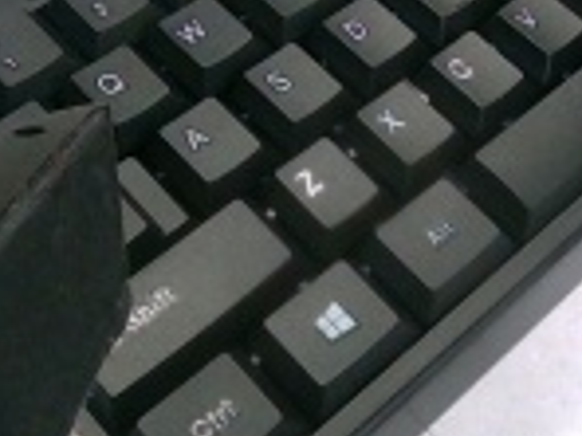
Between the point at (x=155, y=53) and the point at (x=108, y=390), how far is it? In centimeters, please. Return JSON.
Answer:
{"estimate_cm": 6.6}
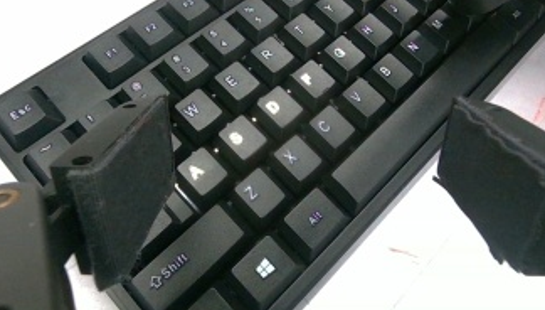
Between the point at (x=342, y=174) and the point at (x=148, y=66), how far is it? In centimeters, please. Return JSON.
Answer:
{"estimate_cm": 8.6}
